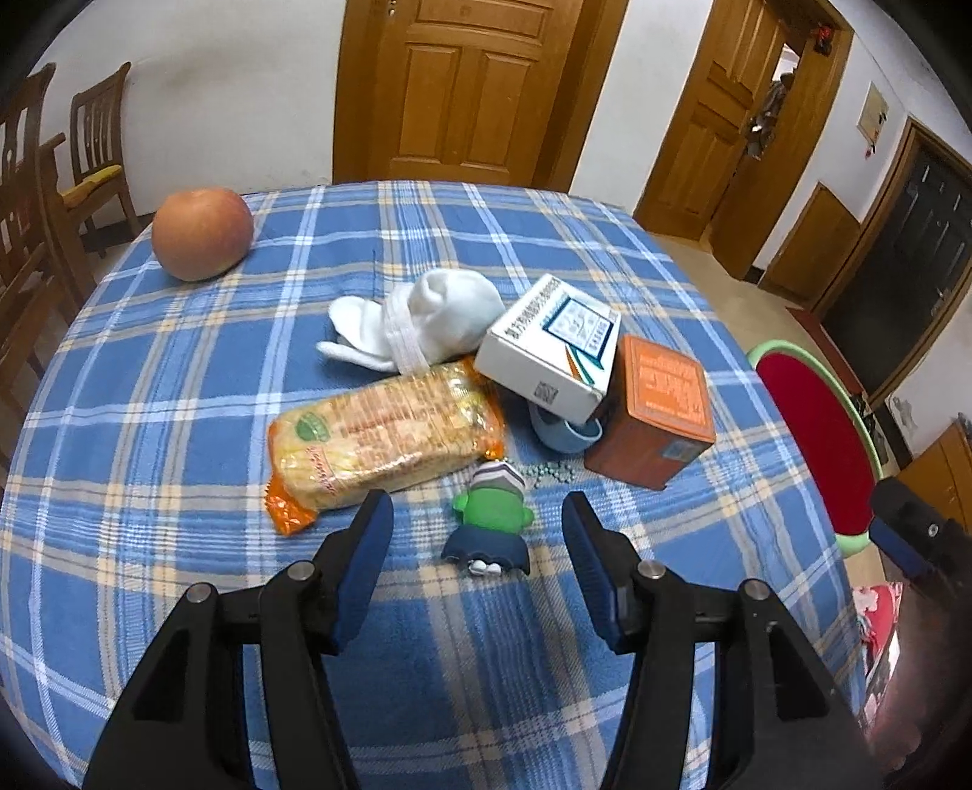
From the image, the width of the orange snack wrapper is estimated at 4.1 centimeters.
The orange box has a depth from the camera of 13.2 centimeters.
